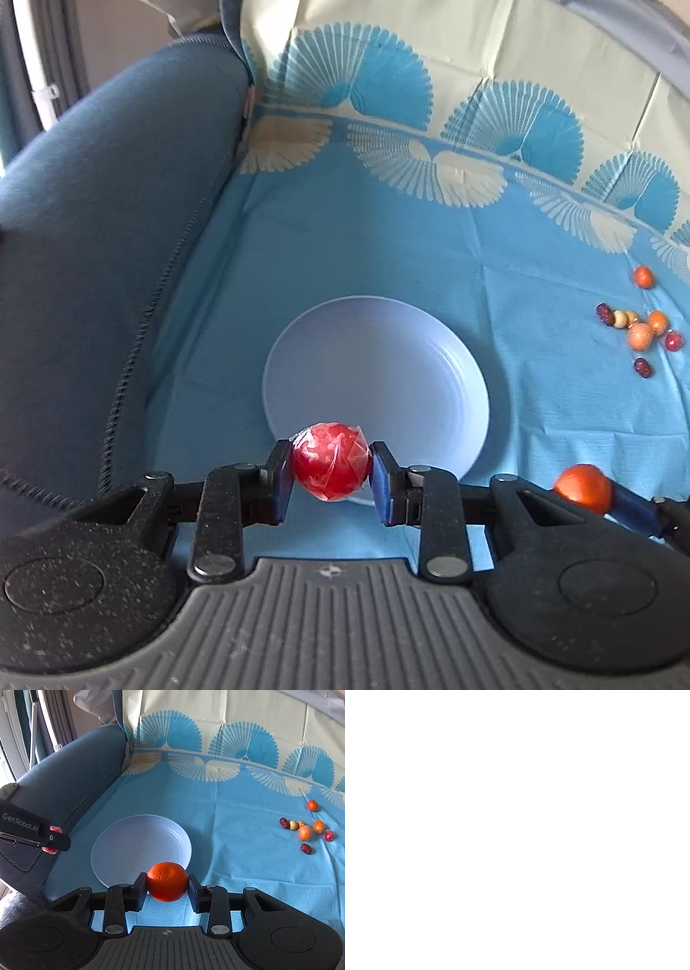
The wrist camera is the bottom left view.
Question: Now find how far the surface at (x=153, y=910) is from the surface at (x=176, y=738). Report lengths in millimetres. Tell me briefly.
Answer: The distance of the surface at (x=176, y=738) from the surface at (x=153, y=910) is about 570 mm.

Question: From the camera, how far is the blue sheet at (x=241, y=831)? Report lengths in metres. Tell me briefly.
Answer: The camera is separated from the blue sheet at (x=241, y=831) by 0.390 m.

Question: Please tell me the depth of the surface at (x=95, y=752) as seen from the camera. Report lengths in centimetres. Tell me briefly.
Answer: The surface at (x=95, y=752) is at a depth of 48.0 cm.

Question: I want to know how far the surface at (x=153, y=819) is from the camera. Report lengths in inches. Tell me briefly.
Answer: The surface at (x=153, y=819) has a depth from the camera of 15.5 in.

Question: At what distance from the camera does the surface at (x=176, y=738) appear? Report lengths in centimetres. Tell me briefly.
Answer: The surface at (x=176, y=738) appears at a camera distance of 59.7 cm.

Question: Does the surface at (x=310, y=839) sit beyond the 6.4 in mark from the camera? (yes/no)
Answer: yes

